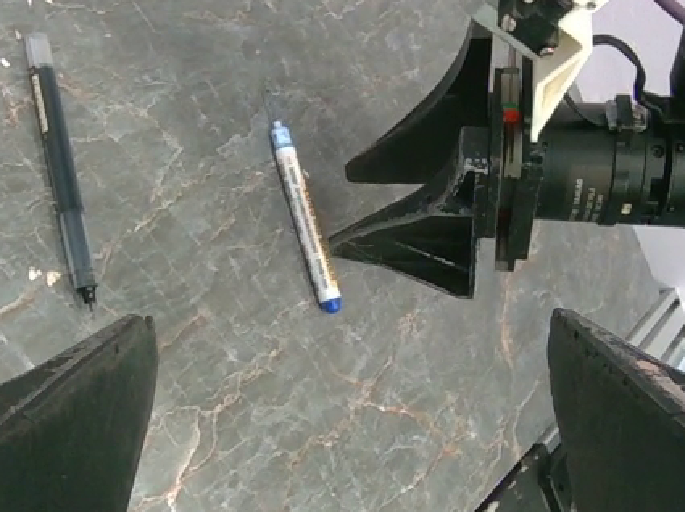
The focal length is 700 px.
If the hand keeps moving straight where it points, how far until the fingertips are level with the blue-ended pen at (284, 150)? Approx. 20.3 cm.
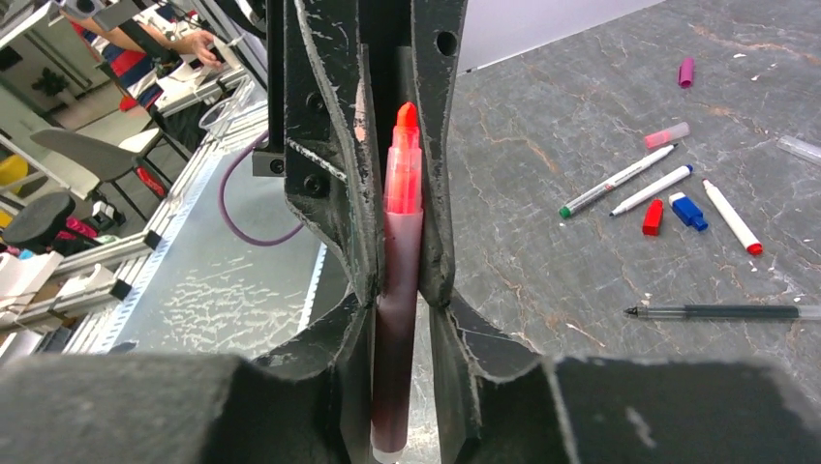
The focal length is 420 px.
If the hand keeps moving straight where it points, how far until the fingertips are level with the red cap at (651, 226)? Approx. 14.8 cm.
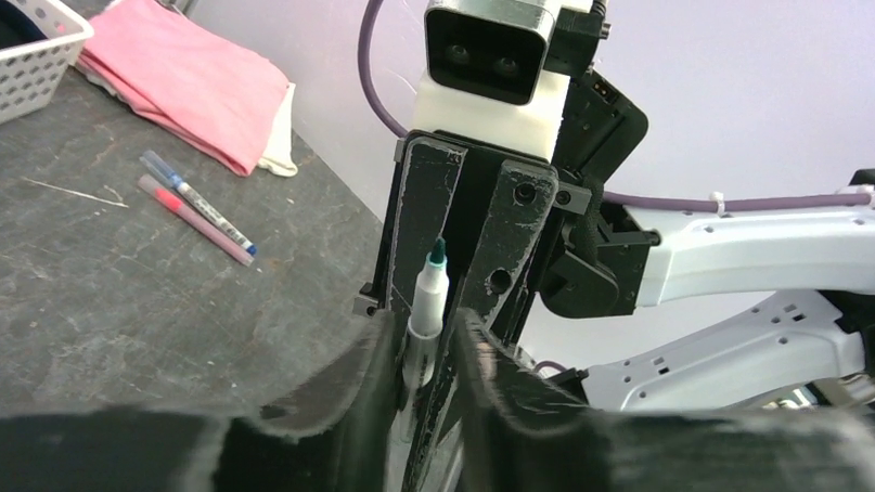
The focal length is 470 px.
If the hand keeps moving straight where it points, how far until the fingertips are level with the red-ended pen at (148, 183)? Approx. 23.8 cm.
